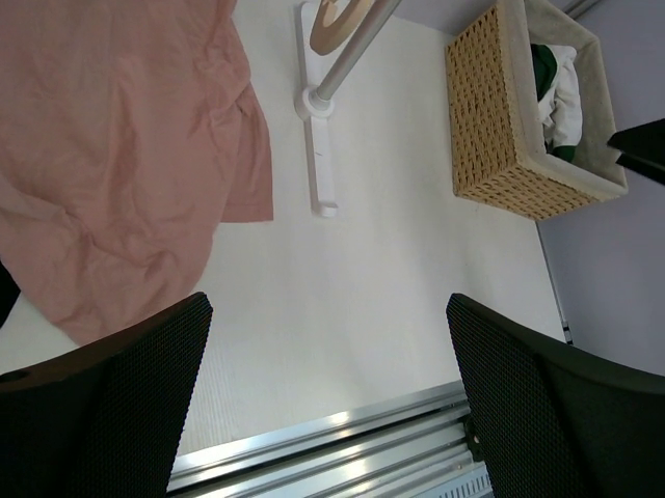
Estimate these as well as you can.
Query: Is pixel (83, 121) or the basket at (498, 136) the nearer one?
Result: pixel (83, 121)
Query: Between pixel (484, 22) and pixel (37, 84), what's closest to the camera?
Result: pixel (37, 84)
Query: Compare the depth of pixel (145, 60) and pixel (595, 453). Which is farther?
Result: pixel (145, 60)
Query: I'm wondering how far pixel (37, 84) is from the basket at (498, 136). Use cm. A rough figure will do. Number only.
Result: 64
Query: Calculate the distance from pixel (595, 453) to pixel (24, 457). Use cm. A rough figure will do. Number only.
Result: 9
